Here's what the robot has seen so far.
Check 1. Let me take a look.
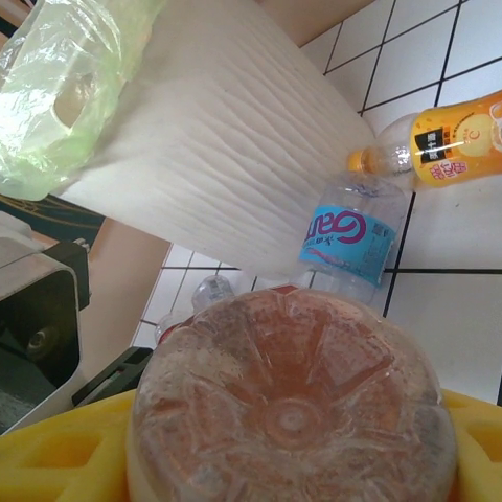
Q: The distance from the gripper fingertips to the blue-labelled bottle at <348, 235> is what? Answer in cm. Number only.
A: 24
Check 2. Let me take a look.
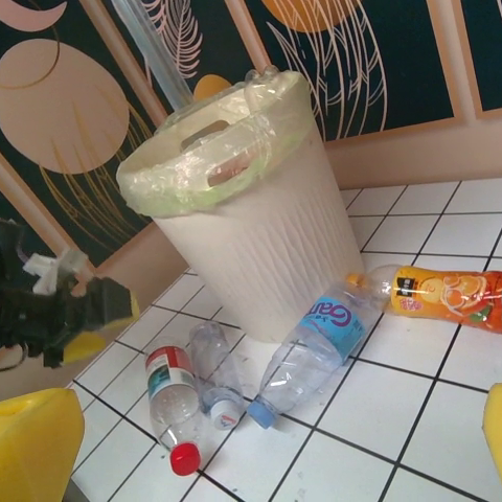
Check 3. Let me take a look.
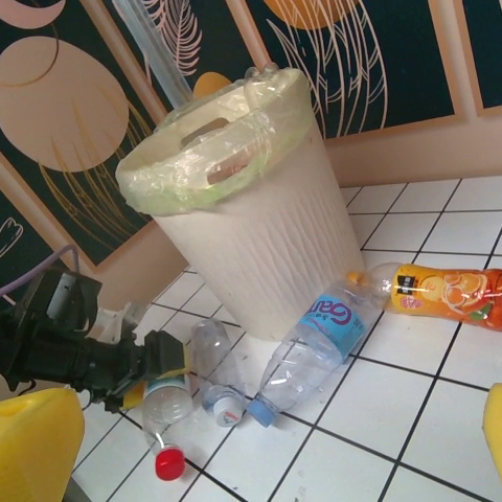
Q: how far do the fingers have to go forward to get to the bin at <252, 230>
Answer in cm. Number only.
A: 37
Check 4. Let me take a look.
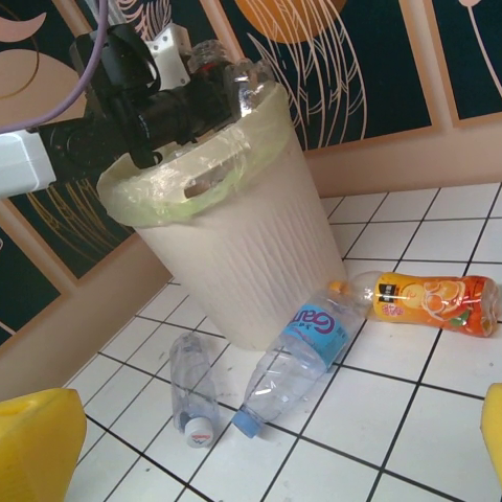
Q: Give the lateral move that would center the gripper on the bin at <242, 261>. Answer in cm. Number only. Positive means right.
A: -4
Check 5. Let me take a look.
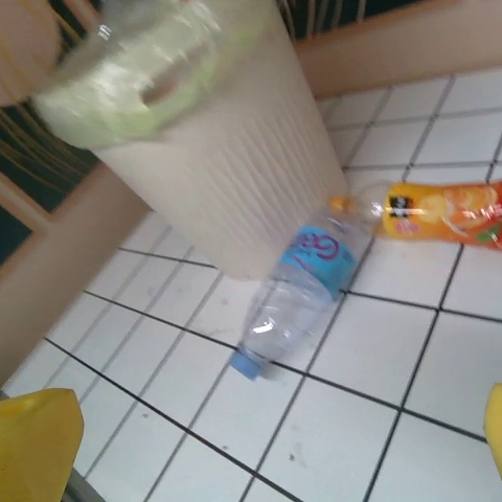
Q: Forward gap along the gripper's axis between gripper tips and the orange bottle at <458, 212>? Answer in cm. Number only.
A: 28
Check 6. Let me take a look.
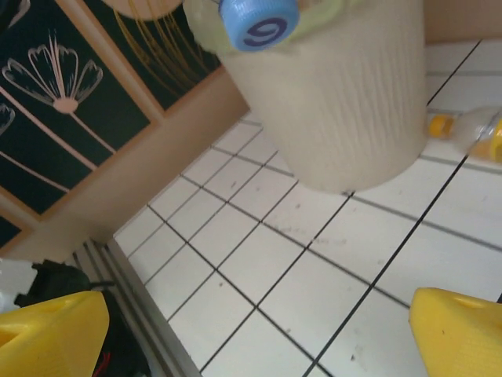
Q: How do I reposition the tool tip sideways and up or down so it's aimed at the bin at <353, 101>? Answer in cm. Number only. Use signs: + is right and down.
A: (11, -1)
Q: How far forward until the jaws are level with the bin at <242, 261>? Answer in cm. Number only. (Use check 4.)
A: 37
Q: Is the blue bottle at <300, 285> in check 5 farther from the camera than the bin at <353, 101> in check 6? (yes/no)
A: yes
